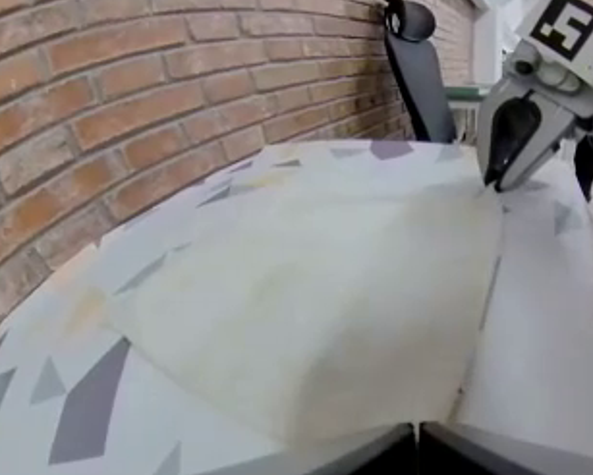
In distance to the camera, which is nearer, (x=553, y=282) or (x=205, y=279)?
(x=553, y=282)

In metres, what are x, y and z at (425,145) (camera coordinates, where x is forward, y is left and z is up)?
(0.471, -0.216, 0.169)

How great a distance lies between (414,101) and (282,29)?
0.43m

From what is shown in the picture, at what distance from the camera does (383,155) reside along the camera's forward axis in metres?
0.46

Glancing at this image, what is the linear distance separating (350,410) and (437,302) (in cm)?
9.0

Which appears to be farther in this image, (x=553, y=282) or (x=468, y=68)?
(x=468, y=68)

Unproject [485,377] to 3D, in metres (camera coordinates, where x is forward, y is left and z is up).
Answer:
(0.112, -0.091, -0.070)

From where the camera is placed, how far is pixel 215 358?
7.35 inches

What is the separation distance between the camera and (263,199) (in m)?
0.41

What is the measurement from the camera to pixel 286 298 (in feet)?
0.71

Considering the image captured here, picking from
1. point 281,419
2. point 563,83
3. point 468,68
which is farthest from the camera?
point 468,68

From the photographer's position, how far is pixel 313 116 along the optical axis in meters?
0.79

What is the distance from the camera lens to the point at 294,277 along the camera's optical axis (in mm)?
237

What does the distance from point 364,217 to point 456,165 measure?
18.8 cm

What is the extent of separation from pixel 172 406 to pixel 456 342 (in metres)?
0.17

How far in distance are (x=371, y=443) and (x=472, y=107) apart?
1.58 m

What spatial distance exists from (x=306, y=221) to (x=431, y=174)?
180mm

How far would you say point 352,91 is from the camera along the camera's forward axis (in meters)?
0.89

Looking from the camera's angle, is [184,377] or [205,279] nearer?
[184,377]

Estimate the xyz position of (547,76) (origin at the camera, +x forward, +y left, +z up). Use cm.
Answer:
(18.0, -20.3, 15.7)

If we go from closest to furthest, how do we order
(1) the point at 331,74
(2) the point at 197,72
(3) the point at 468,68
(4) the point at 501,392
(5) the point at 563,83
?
(4) the point at 501,392
(5) the point at 563,83
(2) the point at 197,72
(1) the point at 331,74
(3) the point at 468,68

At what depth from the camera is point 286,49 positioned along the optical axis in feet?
2.22

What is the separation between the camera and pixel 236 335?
0.654 feet
